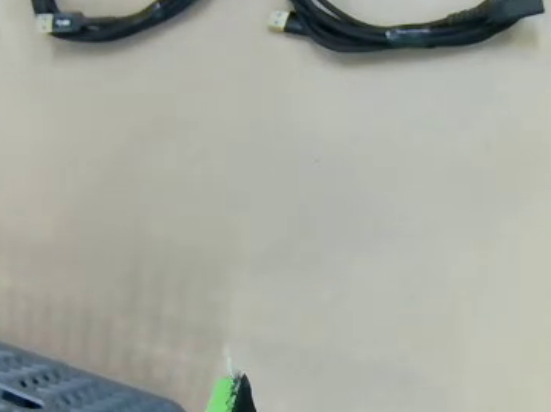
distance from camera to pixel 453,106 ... 12.1 in
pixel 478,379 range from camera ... 11.6 in
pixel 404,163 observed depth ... 12.3 in
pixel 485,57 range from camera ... 12.0 in
